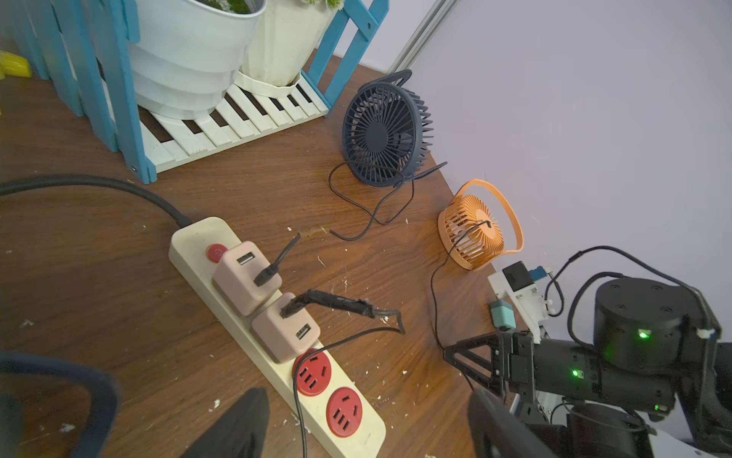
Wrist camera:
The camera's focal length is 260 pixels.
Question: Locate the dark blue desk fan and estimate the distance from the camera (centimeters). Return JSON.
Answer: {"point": [382, 135], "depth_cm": 37}

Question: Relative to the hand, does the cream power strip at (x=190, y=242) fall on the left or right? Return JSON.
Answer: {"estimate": "left"}

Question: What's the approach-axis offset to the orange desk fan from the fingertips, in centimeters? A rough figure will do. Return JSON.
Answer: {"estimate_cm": 37}

